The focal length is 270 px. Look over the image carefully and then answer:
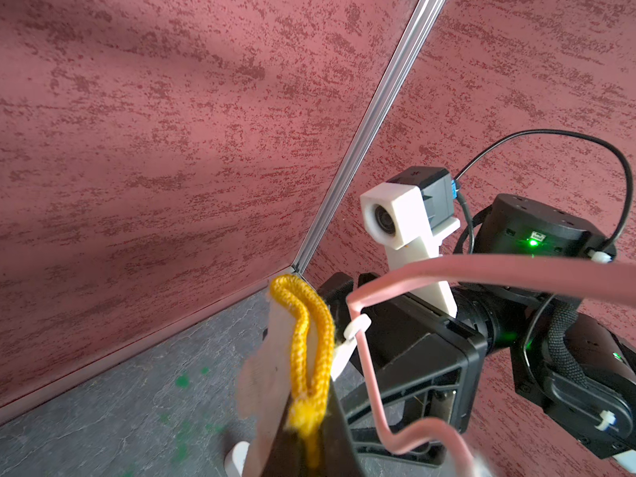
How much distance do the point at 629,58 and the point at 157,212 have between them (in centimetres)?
69.9

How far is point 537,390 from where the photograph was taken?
0.637 ft

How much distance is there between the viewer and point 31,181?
0.750 ft

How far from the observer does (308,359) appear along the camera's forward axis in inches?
3.32

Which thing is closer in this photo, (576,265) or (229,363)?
(576,265)

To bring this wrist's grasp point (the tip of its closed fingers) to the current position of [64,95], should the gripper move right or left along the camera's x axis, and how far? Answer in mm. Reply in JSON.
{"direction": "left", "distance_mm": 202}

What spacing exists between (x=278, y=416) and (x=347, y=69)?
0.497 metres

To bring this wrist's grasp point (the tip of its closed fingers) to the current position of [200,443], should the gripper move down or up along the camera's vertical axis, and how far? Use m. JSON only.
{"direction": "down", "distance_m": 0.252}

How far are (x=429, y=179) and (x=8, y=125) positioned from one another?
1.001 ft

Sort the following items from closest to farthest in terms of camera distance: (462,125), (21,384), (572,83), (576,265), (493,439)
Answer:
1. (576,265)
2. (21,384)
3. (572,83)
4. (462,125)
5. (493,439)

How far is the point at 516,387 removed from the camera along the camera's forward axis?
20.7cm

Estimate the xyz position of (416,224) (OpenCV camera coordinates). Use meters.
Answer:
(0.054, -0.007, 0.148)

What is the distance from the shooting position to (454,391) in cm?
13.2

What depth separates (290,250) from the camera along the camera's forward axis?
0.766m

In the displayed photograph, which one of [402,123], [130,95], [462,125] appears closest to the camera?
[130,95]

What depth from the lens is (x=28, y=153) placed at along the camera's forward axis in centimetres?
21.6

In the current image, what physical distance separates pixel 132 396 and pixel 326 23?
0.599 meters

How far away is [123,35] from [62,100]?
70 mm

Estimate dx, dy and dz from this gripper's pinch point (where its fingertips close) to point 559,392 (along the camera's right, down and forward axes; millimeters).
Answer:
(165, 48, 90)

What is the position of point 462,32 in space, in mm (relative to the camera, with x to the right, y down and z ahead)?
(268, -358, 502)

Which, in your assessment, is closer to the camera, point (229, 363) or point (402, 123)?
point (229, 363)

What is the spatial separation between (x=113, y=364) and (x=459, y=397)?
53.2cm

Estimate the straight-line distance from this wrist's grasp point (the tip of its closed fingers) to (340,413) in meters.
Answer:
0.022

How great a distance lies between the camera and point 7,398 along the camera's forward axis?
0.359 metres

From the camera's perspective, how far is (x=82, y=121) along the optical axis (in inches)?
9.01

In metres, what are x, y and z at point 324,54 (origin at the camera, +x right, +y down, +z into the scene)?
(0.009, -0.256, 0.397)

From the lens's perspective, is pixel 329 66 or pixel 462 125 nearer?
pixel 329 66
